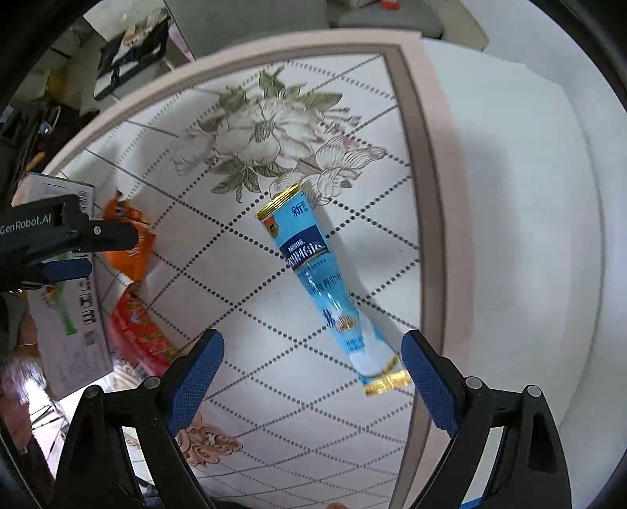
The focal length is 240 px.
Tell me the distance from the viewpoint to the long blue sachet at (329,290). 16.6 centimetres
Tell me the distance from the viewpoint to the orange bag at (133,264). 18.1 centimetres
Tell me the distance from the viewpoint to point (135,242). 13.5 centimetres
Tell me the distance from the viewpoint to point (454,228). 17.4 centimetres
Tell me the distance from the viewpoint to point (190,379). 7.8 centimetres
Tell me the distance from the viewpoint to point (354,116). 17.5 centimetres
